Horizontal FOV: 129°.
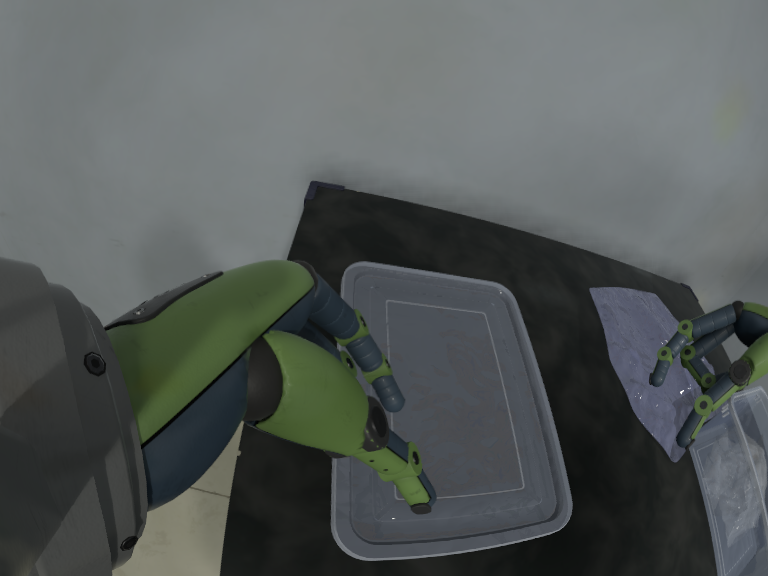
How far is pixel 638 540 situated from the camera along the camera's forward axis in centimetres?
18.4

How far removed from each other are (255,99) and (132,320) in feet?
1.283

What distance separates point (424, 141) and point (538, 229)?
0.231m

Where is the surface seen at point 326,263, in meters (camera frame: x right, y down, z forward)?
(-0.055, -0.024, 0.325)

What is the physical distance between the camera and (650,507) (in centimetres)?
20.7

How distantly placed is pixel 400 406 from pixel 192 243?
490 mm

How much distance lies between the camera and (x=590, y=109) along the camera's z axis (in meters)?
0.344

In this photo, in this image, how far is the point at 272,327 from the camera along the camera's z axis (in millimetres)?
87

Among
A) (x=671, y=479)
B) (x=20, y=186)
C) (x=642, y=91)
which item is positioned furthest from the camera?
(x=20, y=186)

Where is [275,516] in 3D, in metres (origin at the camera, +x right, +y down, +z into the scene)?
(-0.066, 0.139, 0.168)

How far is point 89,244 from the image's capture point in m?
0.508

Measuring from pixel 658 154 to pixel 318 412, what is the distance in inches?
22.45

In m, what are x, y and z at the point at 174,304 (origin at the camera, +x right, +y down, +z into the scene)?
(-0.048, 0.004, 0.068)

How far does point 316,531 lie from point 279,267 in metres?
0.165

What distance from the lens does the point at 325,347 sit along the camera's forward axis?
0.526 ft

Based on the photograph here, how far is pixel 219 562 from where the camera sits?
593 millimetres

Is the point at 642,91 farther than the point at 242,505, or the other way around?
the point at 642,91

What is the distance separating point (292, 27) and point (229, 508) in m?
0.440

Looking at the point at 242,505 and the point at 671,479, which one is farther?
the point at 671,479

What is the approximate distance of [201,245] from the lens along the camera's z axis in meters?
0.520

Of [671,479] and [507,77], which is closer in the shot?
[671,479]

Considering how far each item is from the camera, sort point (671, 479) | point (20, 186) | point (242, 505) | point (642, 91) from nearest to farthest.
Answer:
point (242, 505)
point (671, 479)
point (642, 91)
point (20, 186)

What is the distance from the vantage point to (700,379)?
193 millimetres
